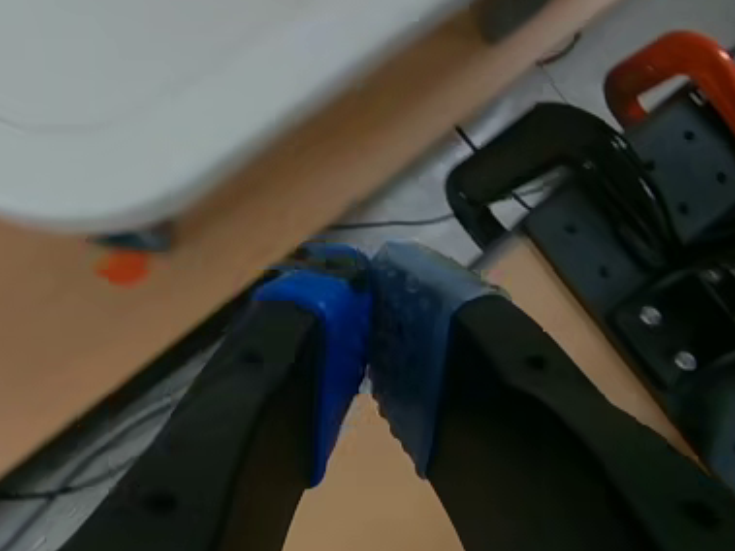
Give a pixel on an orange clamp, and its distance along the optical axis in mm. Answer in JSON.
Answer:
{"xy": [695, 74], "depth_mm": 448}

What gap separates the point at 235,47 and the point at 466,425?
0.442 feet

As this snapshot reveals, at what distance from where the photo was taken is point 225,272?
424 mm

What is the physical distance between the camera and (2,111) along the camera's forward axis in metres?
0.188

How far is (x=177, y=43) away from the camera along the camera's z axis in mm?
198

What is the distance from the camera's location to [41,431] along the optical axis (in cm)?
40.0

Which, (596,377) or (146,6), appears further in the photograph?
(596,377)

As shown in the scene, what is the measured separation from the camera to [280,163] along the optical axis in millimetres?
429

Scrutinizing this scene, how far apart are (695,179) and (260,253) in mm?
251

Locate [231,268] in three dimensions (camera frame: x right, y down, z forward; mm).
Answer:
(-77, -4, 425)

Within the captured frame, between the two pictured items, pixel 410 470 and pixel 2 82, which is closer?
pixel 2 82

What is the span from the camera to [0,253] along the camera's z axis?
0.401 metres

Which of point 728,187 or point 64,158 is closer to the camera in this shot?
point 64,158

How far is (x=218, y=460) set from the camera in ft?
0.244

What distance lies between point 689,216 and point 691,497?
407 millimetres

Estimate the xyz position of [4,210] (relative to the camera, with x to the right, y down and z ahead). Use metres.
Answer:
(-0.096, -0.017, 0.194)

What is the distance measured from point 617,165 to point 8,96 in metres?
0.331

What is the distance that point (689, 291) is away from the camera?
16.75 inches
